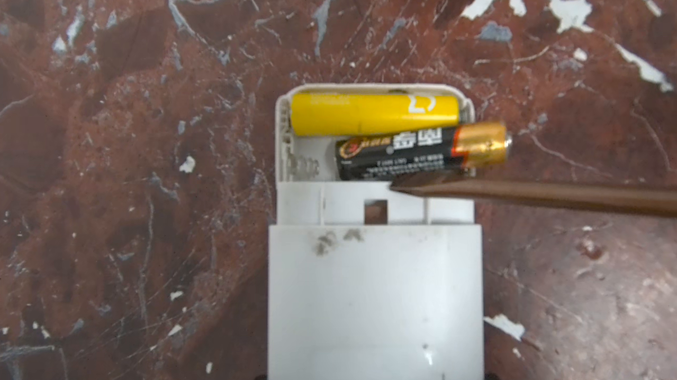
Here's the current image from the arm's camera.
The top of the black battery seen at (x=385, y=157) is 19 mm above the table.
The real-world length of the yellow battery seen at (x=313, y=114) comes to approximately 44 mm.
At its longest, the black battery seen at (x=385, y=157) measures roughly 30 mm.
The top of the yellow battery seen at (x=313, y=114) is 19 mm above the table.
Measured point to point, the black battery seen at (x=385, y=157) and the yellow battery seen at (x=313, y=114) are 22 mm apart.
